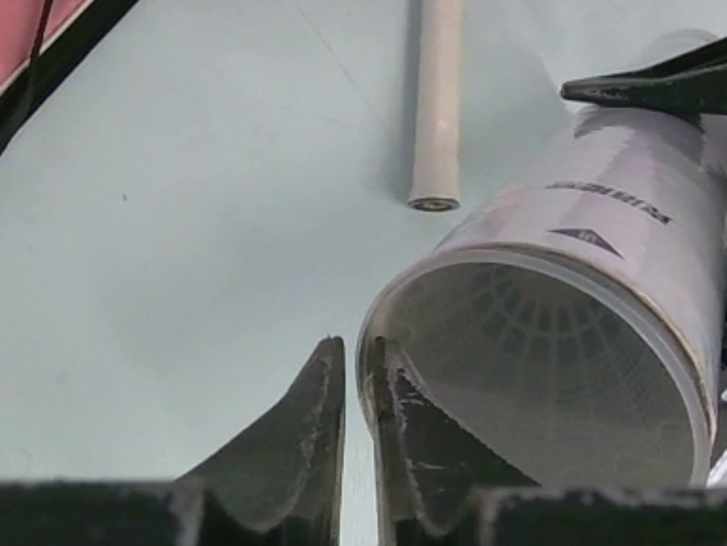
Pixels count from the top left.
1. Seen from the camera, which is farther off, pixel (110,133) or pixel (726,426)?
Pixel (726,426)
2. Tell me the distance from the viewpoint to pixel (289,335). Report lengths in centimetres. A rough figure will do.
About 41 cm
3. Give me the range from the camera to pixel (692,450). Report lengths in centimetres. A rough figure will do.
About 13 cm
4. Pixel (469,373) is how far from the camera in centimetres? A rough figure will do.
About 16 cm
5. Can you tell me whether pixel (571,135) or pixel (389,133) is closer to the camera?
Pixel (571,135)
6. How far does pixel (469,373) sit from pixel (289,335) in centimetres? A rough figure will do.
About 26 cm
